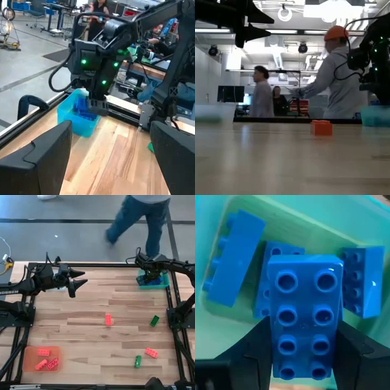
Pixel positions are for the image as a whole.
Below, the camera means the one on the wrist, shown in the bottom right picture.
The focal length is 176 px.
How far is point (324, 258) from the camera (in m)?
0.081
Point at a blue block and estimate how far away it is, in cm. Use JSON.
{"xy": [305, 317], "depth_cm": 8.3}
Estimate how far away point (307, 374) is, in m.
0.092
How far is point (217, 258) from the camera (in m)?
0.124
